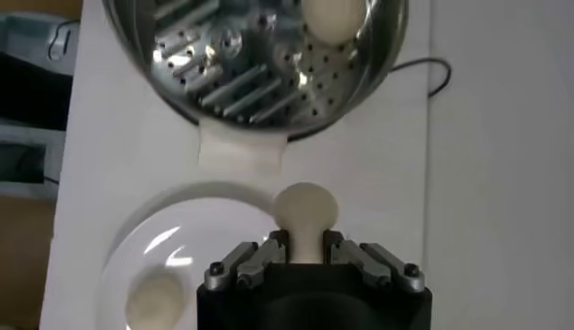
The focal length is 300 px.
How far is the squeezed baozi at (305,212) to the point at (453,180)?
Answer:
About 16.5 inches
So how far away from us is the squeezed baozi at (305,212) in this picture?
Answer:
About 9.2 inches
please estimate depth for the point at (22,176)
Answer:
About 35.0 inches
